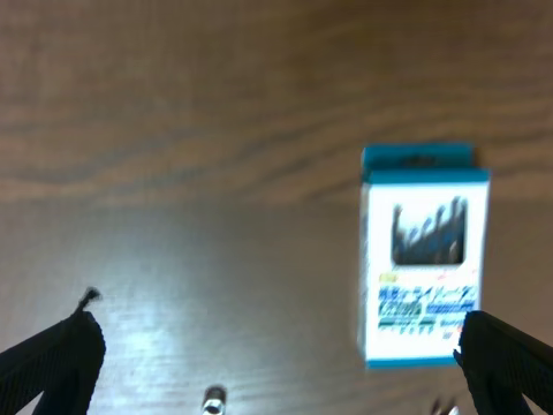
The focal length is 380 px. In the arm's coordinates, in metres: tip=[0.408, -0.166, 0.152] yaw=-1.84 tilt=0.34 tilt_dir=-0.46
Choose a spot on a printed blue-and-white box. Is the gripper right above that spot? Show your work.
Printed blue-and-white box: at (425, 182)
Going straight down, the gripper lands at: (263, 233)
Offset right in the picture ≈ 0.100 m
Offset up in the picture ≈ 0.036 m
Picture right, in the arm's axes = (cos(yaw), sin(yaw)) = (cos(-1.84), sin(-1.84)) = (-0.266, -0.964)
Picture up, in the arm's axes = (-sin(yaw), cos(yaw)) = (0.964, -0.266)
Move = offset right × picture right + offset up × picture up = 0.100 × (-0.266, -0.964) + 0.036 × (0.964, -0.266) = (0.008, -0.106) m
Target = tip + move = (0.408, -0.166) + (0.008, -0.106) = (0.416, -0.272) m
Distance to move = √(0.008² + (-0.106)²) = 0.106 m
Lined up (within 0.02 m)? 0.106 ≥ 0.02, so no
